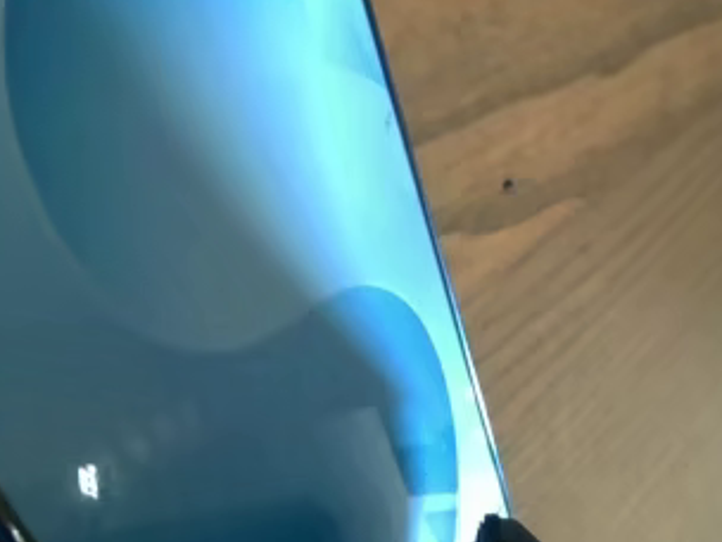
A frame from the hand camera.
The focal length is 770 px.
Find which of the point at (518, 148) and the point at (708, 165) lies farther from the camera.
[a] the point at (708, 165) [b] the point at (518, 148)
[a]
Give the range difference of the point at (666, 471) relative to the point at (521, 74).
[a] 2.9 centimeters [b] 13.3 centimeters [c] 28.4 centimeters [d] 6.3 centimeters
[d]
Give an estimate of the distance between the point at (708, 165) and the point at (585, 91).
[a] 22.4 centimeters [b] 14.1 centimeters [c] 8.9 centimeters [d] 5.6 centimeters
[d]
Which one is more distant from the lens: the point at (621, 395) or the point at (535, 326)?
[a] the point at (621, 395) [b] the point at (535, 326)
[a]
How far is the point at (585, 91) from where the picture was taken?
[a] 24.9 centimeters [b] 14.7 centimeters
[b]
